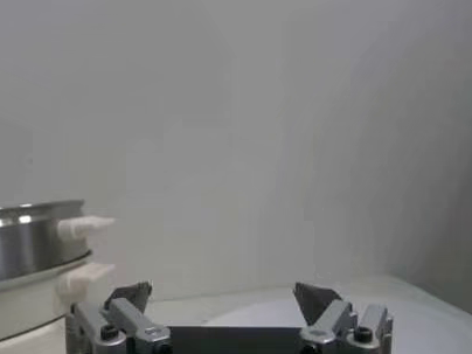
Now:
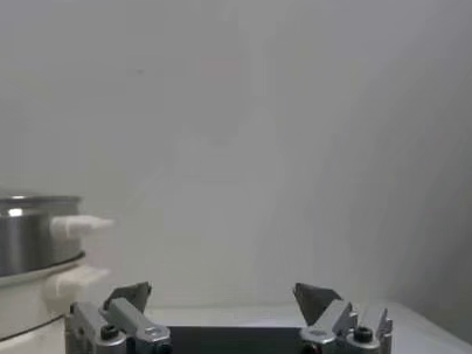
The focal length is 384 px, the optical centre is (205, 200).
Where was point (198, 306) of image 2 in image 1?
[204, 293]
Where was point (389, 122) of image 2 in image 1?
[374, 103]
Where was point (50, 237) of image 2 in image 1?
[58, 239]
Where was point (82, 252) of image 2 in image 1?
[89, 251]
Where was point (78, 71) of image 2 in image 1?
[72, 80]
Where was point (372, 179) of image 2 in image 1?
[361, 159]
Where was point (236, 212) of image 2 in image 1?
[233, 201]
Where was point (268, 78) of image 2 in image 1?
[253, 71]
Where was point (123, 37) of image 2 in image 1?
[111, 44]
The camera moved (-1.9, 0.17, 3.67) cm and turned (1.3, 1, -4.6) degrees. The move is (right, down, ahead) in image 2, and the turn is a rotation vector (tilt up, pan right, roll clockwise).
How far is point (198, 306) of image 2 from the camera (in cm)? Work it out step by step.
Same point in image 1: (204, 293)
Lens distortion: small
With the camera's turn undone = (204, 293) rotated by (-1.3, -1, 4.6) degrees = (189, 302)
Disparity in x = 189 − 198 = -9 px, too small to triangulate
Estimated depth ≈ 75.6 cm
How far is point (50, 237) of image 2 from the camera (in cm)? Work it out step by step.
Same point in image 1: (58, 239)
Lens distortion: small
With the camera's turn undone = (58, 239) rotated by (-1.3, -1, 4.6) degrees = (47, 236)
Disparity in x = 47 − 50 = -3 px, too small to triangulate
Estimated depth ≈ 39.8 cm
